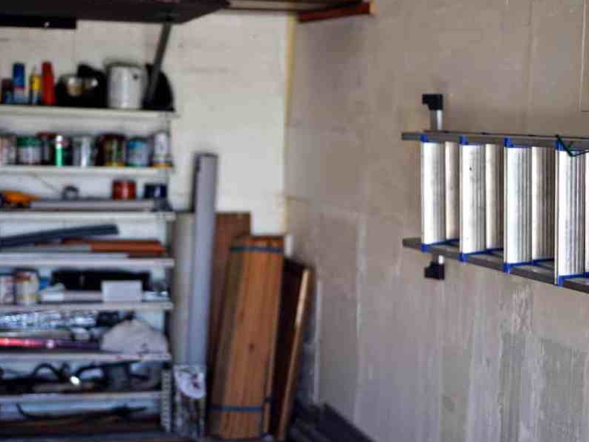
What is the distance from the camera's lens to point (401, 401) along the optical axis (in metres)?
4.28

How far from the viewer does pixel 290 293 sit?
18.1ft

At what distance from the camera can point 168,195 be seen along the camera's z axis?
572 centimetres

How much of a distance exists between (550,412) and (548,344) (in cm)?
21

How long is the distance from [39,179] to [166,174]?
26.5 inches

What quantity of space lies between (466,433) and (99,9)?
2432 millimetres

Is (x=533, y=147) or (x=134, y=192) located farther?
(x=134, y=192)

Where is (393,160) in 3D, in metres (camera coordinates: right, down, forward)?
(0.42, -0.26, 4.32)

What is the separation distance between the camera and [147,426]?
5.47m

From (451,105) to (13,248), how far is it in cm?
268

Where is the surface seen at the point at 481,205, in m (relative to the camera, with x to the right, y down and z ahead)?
(0.59, -0.05, 3.22)

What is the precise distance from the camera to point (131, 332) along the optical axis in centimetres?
546

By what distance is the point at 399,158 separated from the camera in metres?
4.26

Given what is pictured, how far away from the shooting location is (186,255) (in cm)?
558

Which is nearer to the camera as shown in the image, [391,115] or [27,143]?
[391,115]

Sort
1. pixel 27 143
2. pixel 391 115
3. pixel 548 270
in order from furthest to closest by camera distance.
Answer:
pixel 27 143, pixel 391 115, pixel 548 270

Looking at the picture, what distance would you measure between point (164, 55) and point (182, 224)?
0.94 m

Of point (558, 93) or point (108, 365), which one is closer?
point (558, 93)

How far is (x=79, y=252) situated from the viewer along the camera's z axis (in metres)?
5.40

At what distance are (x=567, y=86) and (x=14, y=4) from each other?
2.45 m

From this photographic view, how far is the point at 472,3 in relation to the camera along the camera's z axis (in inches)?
143

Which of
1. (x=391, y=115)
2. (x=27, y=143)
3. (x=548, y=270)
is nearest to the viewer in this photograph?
(x=548, y=270)

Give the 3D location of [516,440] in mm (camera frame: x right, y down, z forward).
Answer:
(727, 718, 3323)
